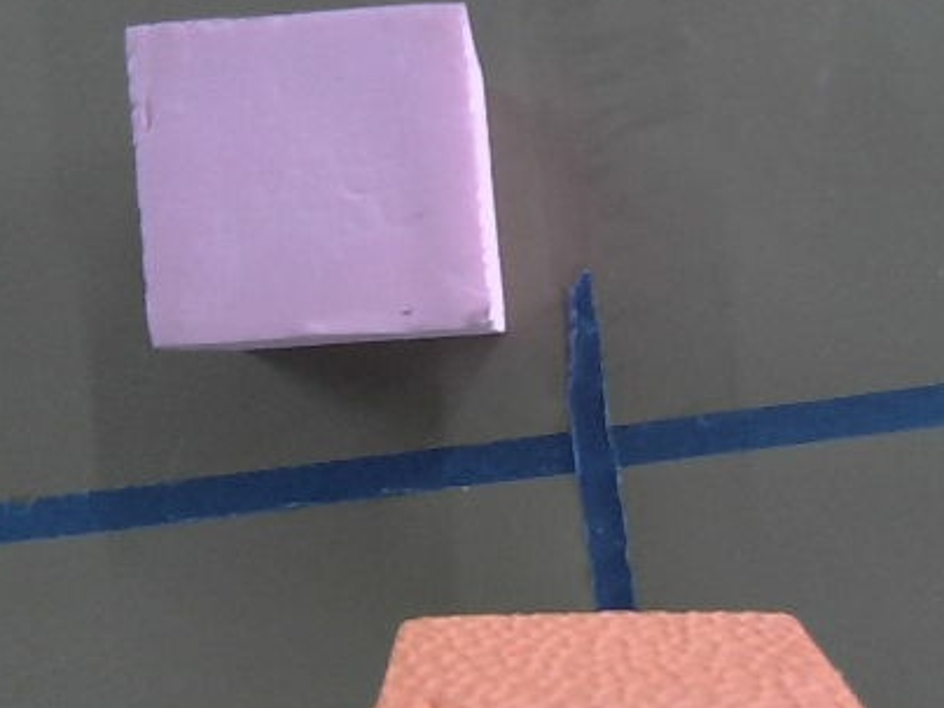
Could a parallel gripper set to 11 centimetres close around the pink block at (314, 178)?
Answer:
Yes.
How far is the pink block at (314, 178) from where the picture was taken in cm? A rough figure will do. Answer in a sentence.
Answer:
Looking through the camera, the pink block at (314, 178) is about 20 centimetres away.
